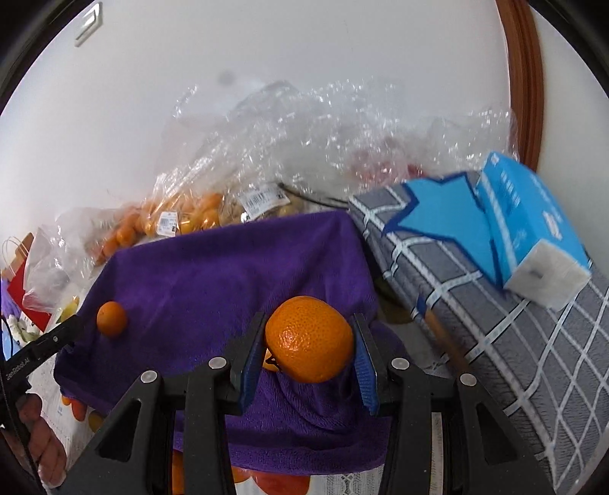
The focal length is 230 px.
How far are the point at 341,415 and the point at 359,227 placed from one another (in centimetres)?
15.4

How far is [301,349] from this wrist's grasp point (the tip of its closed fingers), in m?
0.03

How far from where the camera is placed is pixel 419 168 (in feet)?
0.87

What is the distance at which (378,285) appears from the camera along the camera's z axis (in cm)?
19.5

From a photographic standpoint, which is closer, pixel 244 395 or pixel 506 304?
pixel 244 395

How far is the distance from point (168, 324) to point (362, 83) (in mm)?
405

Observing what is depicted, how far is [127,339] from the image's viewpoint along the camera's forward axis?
0.605 ft

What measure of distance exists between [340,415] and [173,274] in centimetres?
23.6

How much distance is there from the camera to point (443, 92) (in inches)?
10.54

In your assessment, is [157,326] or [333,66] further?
[333,66]

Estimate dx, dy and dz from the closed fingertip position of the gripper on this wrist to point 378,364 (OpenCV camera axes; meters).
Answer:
(0.025, 0.003, -0.050)

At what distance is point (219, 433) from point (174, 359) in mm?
155

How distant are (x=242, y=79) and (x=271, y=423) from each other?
41.6cm

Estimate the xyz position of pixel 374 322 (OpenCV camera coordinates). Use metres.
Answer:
(0.039, 0.038, 0.134)

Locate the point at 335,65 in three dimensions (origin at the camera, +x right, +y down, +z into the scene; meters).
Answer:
(0.041, -0.288, 0.260)

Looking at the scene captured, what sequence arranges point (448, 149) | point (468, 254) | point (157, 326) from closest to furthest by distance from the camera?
point (468, 254) → point (157, 326) → point (448, 149)

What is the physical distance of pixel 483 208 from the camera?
19.8 centimetres

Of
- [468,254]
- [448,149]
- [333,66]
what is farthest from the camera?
[448,149]

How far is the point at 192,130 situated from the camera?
309mm

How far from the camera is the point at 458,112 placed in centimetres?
28.5

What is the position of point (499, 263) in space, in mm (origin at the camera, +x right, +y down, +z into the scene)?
(159, 4, 148)

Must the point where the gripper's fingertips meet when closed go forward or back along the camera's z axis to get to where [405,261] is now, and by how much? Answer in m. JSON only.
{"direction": "forward", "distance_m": 0.021}

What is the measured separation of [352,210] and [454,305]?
12.5cm

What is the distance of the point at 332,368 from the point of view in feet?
0.32

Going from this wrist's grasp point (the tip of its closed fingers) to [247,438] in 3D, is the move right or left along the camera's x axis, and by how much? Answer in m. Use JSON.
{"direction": "left", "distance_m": 0.041}

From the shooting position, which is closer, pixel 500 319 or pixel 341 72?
pixel 500 319

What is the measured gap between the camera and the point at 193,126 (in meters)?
0.31
